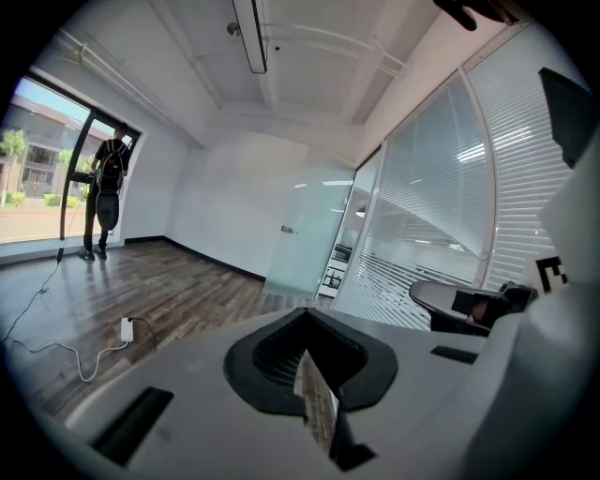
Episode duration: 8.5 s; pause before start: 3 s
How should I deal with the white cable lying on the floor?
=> Unplug it first, then coil it loosely without sharp bends so nobody trips on it.
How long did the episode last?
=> The episode lasted 8.5 seconds.
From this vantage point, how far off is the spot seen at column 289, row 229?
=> around 199 cm
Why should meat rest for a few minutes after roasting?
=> Resting lets the juices settle back into the meat, so less runs out when it is carved.
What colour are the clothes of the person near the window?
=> Black
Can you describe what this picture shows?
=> It is a wide-angle view of a mostly empty room with a wooden-looking floor, white walls, glass partitions with blinds, and a person wearing a backpack standing at the far left.
